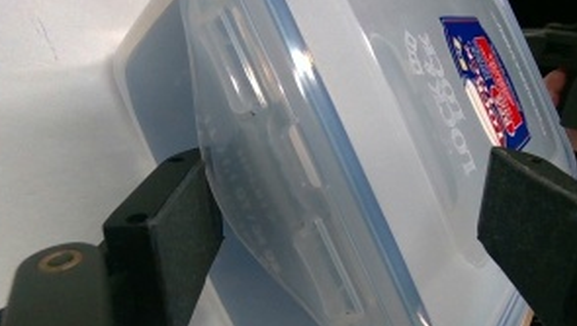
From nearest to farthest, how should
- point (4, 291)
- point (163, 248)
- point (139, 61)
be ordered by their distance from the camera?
point (163, 248) → point (4, 291) → point (139, 61)

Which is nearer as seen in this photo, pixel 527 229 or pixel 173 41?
pixel 527 229

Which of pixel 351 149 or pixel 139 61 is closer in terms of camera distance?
pixel 351 149

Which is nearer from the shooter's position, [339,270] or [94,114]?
[339,270]

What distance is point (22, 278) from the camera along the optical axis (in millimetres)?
64

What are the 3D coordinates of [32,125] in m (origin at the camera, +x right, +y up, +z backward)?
(-0.065, 0.009, -0.114)

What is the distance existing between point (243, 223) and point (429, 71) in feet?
0.225

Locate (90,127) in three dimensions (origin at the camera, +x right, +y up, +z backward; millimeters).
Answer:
(-55, 10, -124)

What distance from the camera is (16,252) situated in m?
0.101

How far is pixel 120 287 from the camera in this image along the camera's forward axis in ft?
0.227

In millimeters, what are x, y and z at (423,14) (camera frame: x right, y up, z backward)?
(41, 45, -129)

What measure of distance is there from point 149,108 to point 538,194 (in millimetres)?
100

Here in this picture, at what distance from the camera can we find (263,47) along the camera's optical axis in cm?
8.2

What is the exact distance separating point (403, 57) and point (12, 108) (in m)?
0.101

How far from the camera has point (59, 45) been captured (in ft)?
0.416

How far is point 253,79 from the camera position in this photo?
84 millimetres

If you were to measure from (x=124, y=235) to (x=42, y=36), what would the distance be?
0.083 m

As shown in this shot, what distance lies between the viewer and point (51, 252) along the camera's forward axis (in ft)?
0.231

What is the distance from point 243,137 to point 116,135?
0.056m

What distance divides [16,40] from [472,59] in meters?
0.136

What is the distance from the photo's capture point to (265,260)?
3.81 inches

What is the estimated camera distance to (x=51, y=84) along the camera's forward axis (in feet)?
0.397

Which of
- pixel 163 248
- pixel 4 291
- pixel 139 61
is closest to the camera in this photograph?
pixel 163 248
